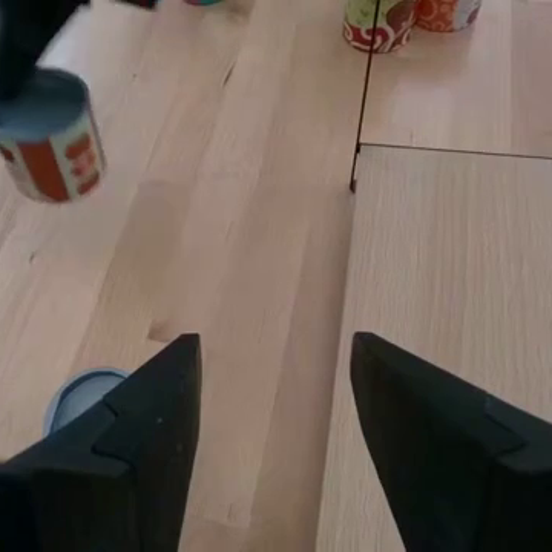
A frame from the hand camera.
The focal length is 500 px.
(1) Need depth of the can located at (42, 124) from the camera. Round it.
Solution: 27 cm
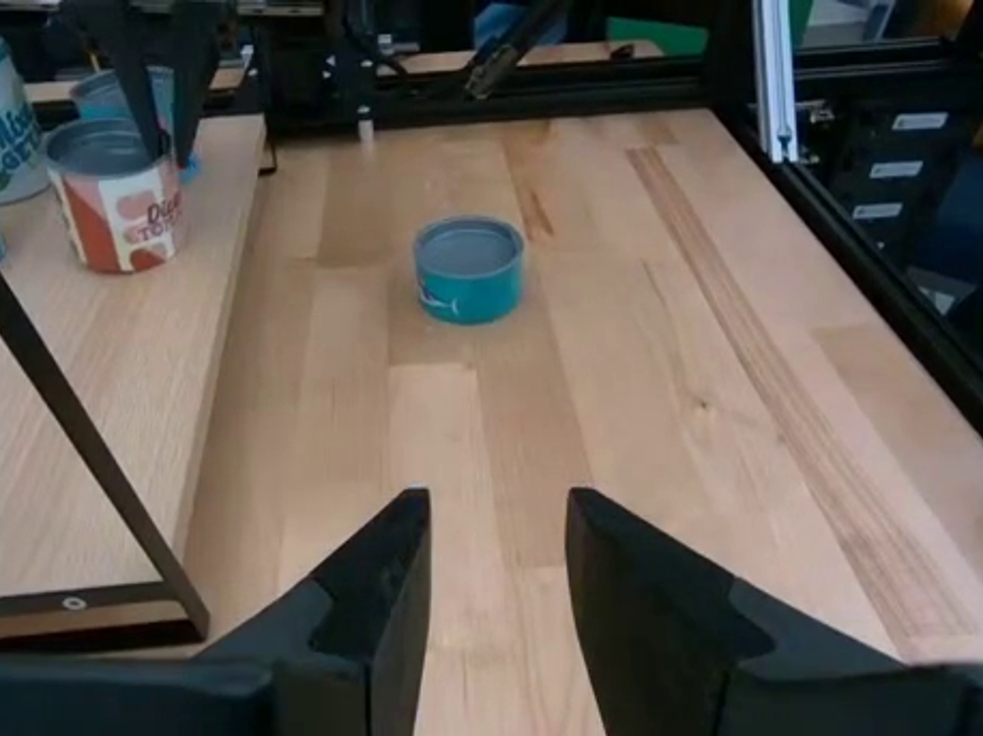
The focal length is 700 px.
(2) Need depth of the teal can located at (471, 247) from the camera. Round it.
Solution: 41 cm
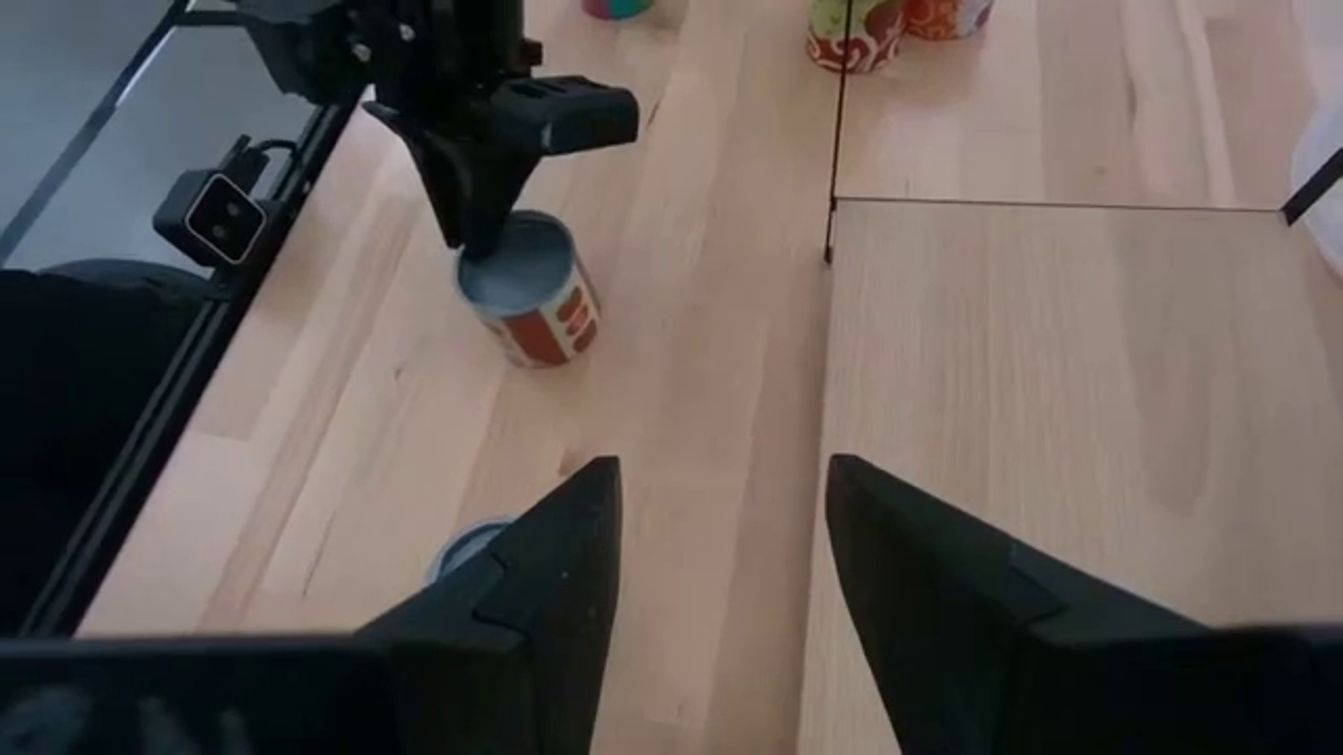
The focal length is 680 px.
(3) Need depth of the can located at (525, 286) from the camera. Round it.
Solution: 32 cm
